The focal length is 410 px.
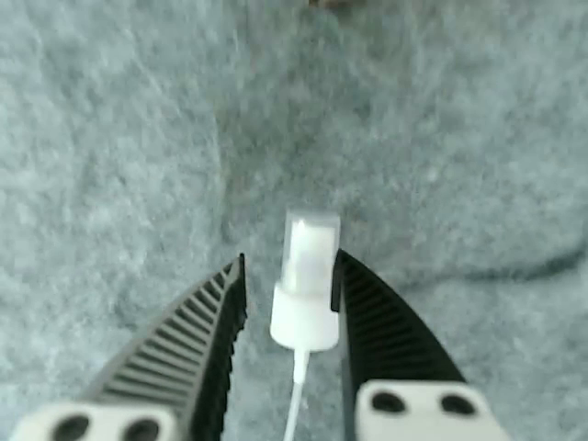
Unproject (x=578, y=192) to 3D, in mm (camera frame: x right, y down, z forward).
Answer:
(99, -10, 144)

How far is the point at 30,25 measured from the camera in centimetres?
13.1

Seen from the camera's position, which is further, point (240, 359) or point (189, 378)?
point (240, 359)

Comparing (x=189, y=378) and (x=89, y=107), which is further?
(x=89, y=107)

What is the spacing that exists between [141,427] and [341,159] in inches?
3.89

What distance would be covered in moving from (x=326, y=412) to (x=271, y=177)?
0.09m

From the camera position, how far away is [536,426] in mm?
162

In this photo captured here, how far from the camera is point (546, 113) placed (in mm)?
137

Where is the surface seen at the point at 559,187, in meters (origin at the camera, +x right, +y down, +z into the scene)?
(0.092, -0.012, 0.143)

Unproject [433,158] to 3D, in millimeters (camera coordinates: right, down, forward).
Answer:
(48, -21, 140)

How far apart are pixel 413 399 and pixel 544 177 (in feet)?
0.36

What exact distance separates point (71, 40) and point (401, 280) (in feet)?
0.45

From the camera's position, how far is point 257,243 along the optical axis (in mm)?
146

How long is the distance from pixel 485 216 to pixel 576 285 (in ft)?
0.15

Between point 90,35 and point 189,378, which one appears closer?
point 189,378

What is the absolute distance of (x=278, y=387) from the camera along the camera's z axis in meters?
0.16

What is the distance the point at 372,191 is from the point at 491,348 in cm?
7.5

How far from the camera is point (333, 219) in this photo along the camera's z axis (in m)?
0.14

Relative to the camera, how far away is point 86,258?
147mm

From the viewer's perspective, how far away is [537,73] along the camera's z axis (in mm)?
135

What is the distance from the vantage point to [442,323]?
0.15m
